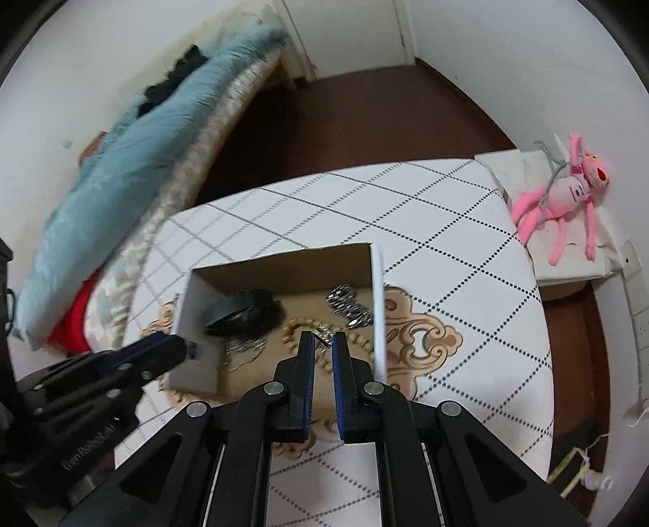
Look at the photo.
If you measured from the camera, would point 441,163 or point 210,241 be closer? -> Point 441,163.
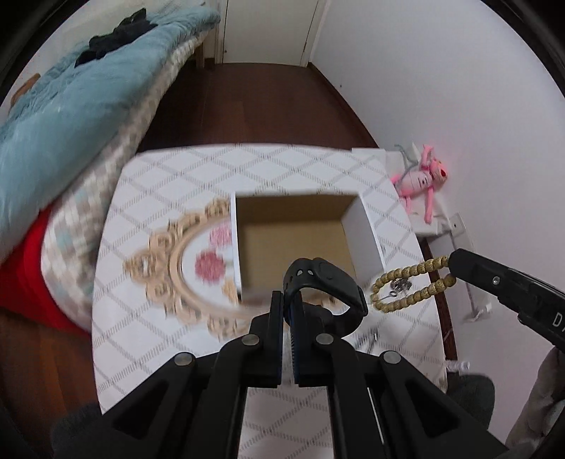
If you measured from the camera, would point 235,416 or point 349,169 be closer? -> Point 235,416.
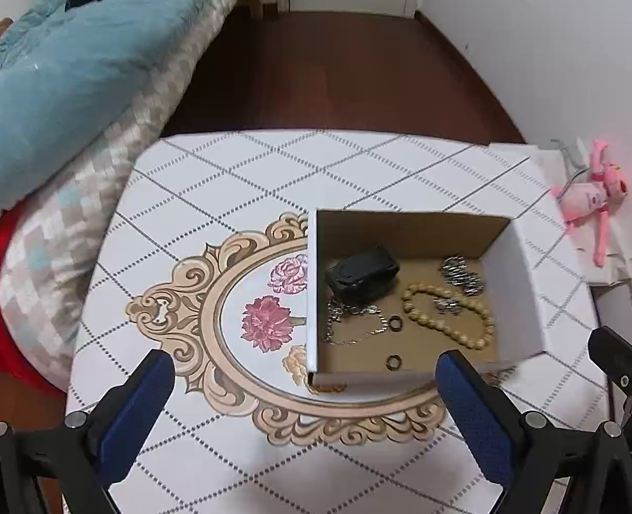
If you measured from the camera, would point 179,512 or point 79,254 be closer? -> Point 179,512.
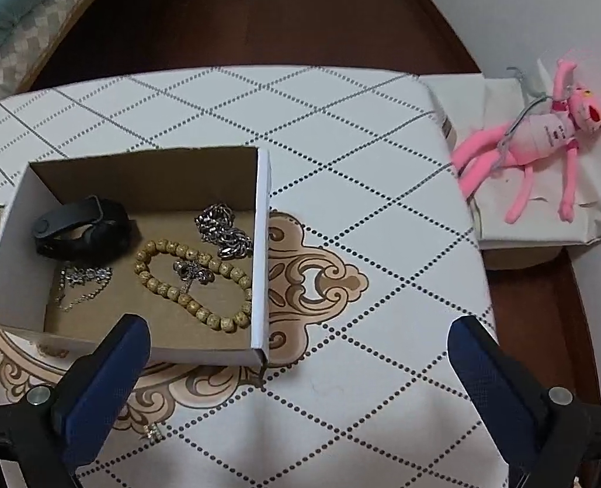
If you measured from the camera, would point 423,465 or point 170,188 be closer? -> Point 423,465.
